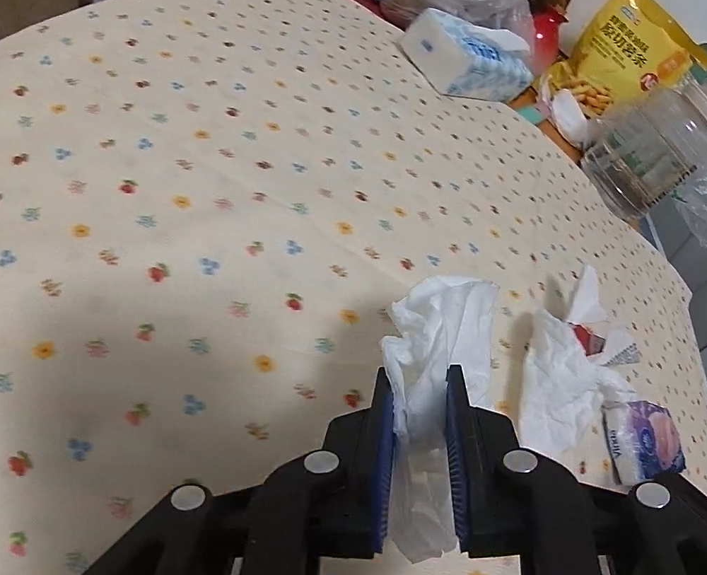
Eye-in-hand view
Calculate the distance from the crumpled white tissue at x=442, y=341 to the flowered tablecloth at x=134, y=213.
13.2cm

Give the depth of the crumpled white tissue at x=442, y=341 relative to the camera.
Depth: 13.9cm.

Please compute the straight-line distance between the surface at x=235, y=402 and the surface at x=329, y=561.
Looks like 6.4cm.

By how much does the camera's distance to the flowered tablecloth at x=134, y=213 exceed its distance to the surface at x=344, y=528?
The gap is 9.8cm.

